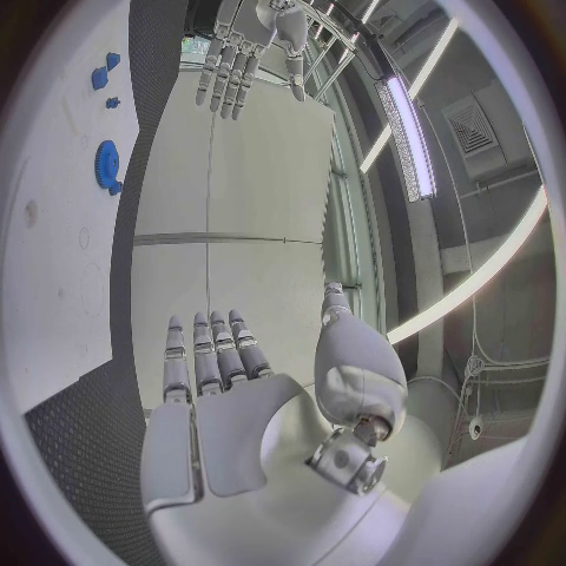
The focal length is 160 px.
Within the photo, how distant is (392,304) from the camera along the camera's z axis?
164.6cm

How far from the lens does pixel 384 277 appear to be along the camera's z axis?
1.617 metres

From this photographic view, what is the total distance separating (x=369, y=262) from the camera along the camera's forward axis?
5.854ft

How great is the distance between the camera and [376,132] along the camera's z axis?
144.8cm

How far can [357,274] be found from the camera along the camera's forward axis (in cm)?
194.7

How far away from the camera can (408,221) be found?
1.467 metres

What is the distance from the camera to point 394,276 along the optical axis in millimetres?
1689

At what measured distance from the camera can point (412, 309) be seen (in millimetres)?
1533

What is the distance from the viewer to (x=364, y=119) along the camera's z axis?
1.514 meters
